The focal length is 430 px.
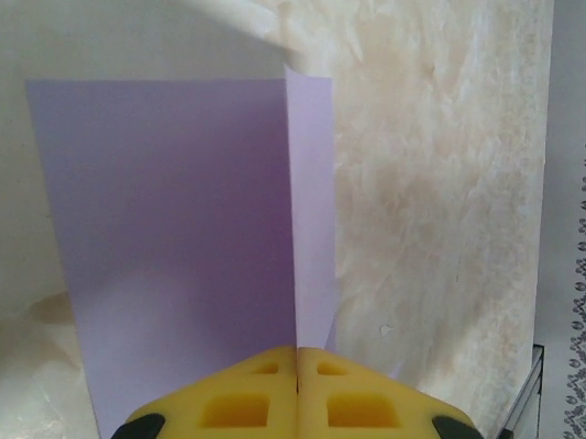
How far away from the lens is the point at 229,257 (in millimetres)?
143

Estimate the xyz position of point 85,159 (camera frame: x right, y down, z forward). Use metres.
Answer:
(-0.050, -0.015, 0.104)

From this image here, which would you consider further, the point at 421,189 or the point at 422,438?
the point at 421,189

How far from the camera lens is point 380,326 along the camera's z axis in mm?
234

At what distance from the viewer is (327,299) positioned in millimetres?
191

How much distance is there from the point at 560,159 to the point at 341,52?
1.825 feet

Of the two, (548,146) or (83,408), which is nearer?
(83,408)

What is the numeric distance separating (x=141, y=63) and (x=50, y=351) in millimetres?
76

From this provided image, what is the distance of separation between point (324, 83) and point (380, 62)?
0.050m

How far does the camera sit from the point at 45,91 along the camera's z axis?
9.6cm

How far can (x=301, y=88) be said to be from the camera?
165mm

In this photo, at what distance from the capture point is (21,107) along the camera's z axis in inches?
3.65

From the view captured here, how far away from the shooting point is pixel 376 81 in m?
0.208

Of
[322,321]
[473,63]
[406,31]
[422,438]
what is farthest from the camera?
[473,63]

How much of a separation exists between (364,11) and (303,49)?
5.1 cm

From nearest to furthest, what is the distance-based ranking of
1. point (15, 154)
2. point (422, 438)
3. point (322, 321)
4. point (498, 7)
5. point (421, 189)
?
point (422, 438) → point (15, 154) → point (322, 321) → point (421, 189) → point (498, 7)

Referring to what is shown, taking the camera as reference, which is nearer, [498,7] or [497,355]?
[498,7]

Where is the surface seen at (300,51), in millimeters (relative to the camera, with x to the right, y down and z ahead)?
(3, -64, 163)

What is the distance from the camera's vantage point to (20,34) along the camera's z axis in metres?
0.091

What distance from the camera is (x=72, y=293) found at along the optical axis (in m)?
0.105

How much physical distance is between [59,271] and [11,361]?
22 mm

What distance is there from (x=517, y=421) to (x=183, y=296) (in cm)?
57.0

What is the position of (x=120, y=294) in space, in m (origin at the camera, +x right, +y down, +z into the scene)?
(-0.046, 0.020, 0.115)
